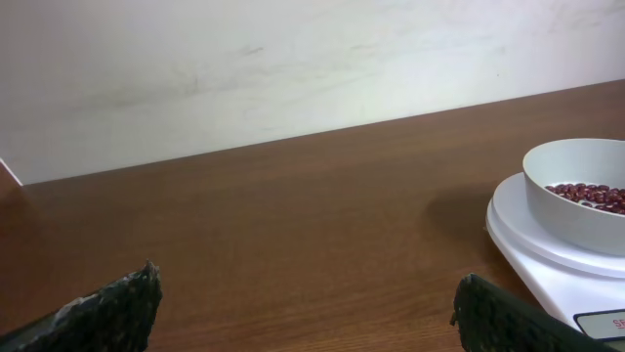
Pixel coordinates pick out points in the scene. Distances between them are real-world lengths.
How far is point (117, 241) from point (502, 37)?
27.69 inches

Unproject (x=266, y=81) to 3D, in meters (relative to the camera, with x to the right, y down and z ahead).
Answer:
(-0.085, -0.170, 0.569)

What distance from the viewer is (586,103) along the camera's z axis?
1.832 feet

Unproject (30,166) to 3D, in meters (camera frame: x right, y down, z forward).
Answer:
(-0.548, -0.019, 0.609)

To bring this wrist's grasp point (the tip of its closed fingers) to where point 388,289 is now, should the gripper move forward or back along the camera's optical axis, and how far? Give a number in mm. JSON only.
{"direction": "forward", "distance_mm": 194}

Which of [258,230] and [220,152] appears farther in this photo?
[220,152]

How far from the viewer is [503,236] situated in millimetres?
291

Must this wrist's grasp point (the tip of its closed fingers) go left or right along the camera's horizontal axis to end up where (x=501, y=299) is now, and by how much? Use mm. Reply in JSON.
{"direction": "right", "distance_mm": 48}

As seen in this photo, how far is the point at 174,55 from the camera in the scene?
0.54 metres

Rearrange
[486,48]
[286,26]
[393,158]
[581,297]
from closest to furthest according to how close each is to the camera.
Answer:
[581,297] → [393,158] → [286,26] → [486,48]

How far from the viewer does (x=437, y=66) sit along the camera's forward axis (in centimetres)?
58.0

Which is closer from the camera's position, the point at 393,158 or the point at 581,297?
the point at 581,297

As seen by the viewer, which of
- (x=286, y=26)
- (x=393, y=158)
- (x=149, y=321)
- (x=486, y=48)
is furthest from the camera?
(x=486, y=48)

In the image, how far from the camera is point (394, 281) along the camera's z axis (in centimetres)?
29.7

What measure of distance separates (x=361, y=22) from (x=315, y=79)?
122mm

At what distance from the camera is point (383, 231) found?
35.7cm

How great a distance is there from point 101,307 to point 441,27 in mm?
621

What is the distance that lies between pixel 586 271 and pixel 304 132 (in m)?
0.47

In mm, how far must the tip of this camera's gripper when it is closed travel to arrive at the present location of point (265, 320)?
213

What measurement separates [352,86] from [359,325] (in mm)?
434

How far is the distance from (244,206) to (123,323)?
0.37 metres

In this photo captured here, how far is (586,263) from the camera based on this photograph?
239 millimetres

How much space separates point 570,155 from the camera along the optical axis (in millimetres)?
307

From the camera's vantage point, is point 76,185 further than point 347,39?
Yes

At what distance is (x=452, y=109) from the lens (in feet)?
2.05

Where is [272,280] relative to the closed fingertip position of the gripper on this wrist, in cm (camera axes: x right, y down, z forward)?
(-4.0, 7.1, 22.6)

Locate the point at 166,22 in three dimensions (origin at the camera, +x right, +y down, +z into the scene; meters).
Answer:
(-0.238, -0.251, 0.511)
